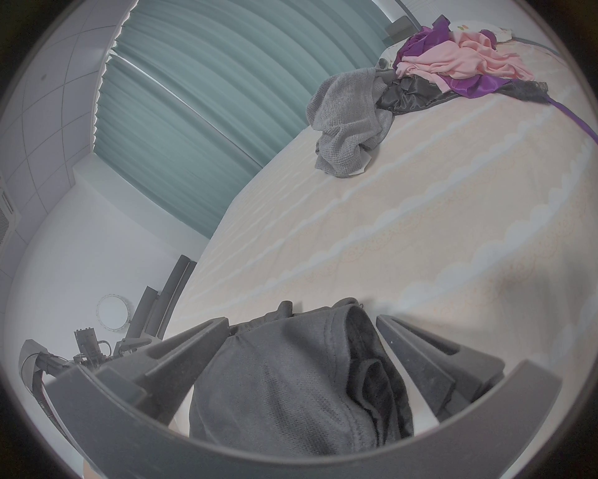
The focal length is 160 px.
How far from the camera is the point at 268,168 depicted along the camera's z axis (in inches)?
39.41

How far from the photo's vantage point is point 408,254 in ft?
0.36

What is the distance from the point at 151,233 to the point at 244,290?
2.50 meters

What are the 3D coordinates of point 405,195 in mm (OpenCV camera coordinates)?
(106, -44, 141)

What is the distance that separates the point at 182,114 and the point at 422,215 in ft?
6.40

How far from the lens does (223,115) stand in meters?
1.14

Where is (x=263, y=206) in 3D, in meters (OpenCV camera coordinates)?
(-0.106, -0.100, 0.478)

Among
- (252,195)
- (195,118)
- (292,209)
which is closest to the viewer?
(292,209)

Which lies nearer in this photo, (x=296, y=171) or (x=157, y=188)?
(x=296, y=171)

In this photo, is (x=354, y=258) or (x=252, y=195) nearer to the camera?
(x=354, y=258)

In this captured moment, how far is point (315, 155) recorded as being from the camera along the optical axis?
1.335 feet

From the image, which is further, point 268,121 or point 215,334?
point 268,121

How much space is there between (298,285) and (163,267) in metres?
2.77

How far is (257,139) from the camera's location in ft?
4.30

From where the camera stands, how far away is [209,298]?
0.39 metres

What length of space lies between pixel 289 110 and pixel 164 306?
258.0 cm

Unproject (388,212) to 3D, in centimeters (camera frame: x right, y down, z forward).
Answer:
(8.9, -2.6, 14.5)

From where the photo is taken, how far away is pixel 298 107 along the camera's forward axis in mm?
1086

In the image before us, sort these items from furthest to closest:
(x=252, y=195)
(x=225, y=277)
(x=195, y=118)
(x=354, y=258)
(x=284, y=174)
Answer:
(x=195, y=118)
(x=252, y=195)
(x=284, y=174)
(x=225, y=277)
(x=354, y=258)

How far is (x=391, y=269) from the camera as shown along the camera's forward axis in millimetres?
115

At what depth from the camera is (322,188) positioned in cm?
27.0

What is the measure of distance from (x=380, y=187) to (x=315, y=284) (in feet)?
0.44

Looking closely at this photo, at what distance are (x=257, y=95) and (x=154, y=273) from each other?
2596mm
